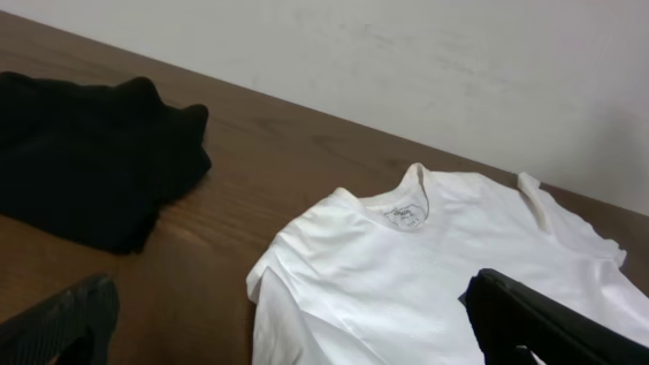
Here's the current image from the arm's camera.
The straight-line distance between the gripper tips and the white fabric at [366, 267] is 25.7 centimetres.
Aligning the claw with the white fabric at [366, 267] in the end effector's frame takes 6.5 centimetres to the right and 16.3 centimetres down.
